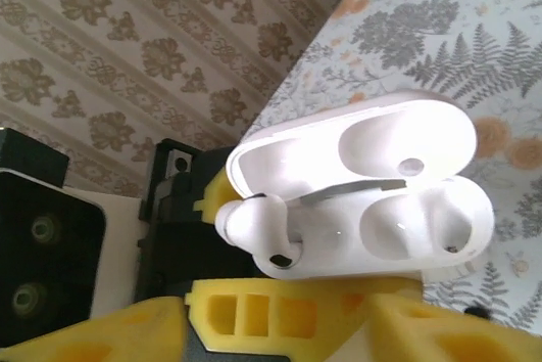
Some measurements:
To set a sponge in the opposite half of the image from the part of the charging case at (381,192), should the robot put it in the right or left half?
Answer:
left
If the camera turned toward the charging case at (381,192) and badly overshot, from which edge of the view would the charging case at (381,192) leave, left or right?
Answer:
left
